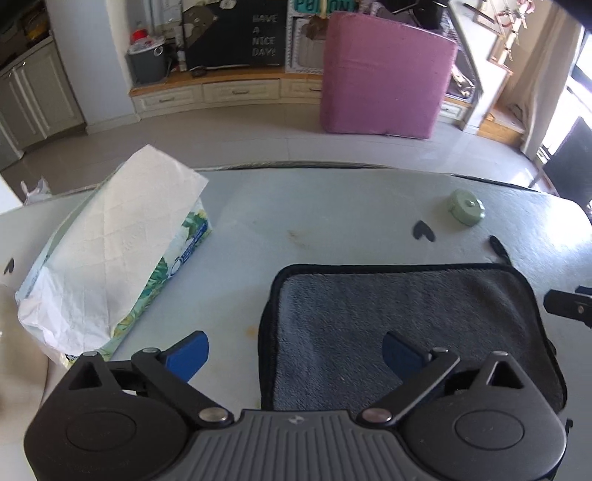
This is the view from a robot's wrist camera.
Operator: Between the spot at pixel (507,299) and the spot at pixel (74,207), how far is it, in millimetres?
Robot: It's about 514 mm.
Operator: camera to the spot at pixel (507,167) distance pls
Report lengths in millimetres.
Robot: Maybe 1604 mm.
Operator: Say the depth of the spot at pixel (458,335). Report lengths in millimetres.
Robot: 211 mm from the camera.
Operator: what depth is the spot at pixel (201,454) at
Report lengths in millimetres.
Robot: Close to 47 mm.
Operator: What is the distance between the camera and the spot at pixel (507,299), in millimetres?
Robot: 228 mm or so.
